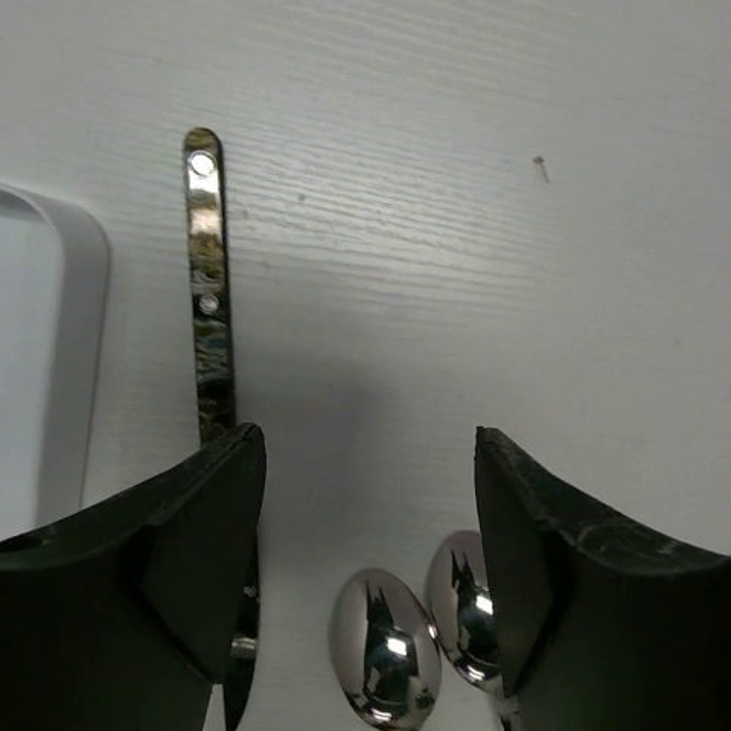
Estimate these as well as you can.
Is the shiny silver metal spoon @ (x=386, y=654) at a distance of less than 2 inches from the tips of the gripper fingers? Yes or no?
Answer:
No
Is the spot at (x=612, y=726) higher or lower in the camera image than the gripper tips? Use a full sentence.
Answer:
In the camera image, the spot at (x=612, y=726) appears lower than the gripper tips.
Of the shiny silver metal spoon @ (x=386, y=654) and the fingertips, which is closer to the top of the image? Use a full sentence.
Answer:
The fingertips are closer to the top edge than the shiny silver metal spoon @ (x=386, y=654).
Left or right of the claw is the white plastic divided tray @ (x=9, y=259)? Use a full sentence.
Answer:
Relative to the end effector, the white plastic divided tray falls on the left.
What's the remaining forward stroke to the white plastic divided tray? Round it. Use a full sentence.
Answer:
The gripper's remaining advance to be level with the white plastic divided tray is 3 inches.
